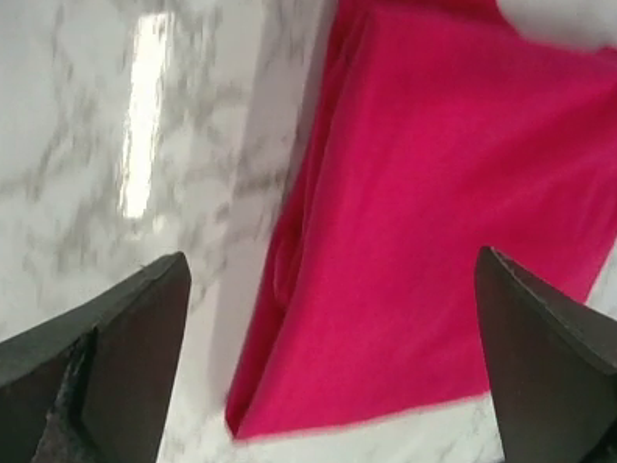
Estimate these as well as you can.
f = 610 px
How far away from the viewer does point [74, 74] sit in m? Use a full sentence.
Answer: Point [74, 74] is at a depth of 0.197 m.
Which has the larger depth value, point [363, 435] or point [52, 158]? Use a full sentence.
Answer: Between point [363, 435] and point [52, 158], the greater distance from the camera belongs to point [363, 435].
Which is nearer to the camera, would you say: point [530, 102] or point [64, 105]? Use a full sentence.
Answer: When point [530, 102] and point [64, 105] are compared by distance to the camera, the closer is point [64, 105].
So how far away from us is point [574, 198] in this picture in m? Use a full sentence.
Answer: The camera sees point [574, 198] at a depth of 0.309 m.
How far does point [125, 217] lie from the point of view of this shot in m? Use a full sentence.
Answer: The scene depth at point [125, 217] is 0.236 m.
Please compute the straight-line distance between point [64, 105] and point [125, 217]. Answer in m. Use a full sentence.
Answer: Point [64, 105] and point [125, 217] are 0.051 m apart.
